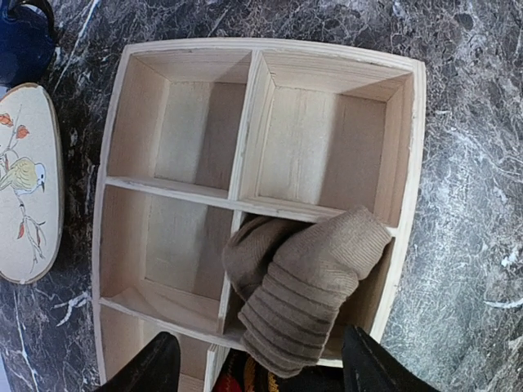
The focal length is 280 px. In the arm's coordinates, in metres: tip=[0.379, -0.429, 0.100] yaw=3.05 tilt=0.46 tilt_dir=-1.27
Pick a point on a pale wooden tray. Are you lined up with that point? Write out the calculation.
Pale wooden tray: at (230, 128)
Where the gripper would land: (268, 326)
Error right in the image ≈ -0.032 m
Error up in the image ≈ 0.098 m
Image right, in the arm's axes = (cos(yaw), sin(yaw)) = (cos(3.05), sin(3.05)) = (-0.996, 0.091)
Image up, in the arm's axes = (-sin(yaw), cos(yaw)) = (-0.091, -0.996)
Move = error right × image right + error up × image up = -0.032 × (-0.996, 0.091) + 0.098 × (-0.091, -0.996) = (0.023, -0.101) m
Goal = tip + move = (0.379, -0.429) + (0.023, -0.101) = (0.402, -0.530) m
Length of the move = √(0.023² + (-0.101)²) = 0.104 m
Lined up (within 0.02 m)? 0.104 ≥ 0.02, so no
